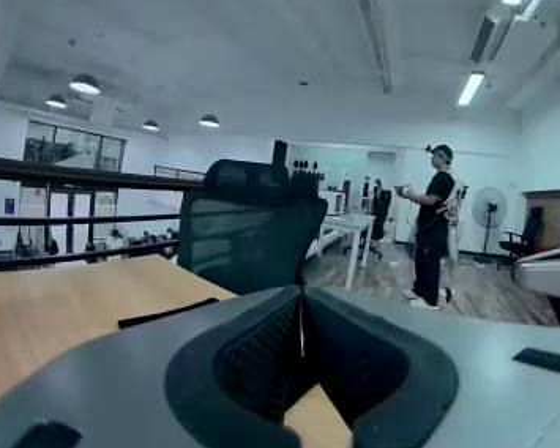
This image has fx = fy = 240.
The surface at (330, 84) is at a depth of 4.43 m.
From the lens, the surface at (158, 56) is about 3.64 m away.
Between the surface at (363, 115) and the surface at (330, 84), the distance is 1.01 m.
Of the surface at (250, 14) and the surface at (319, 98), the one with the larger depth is the surface at (319, 98).
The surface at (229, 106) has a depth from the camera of 5.37 m.
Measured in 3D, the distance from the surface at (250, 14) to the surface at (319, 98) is 2.63 m.
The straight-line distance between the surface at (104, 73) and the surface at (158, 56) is 1.62 m.
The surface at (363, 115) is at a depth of 4.55 m.
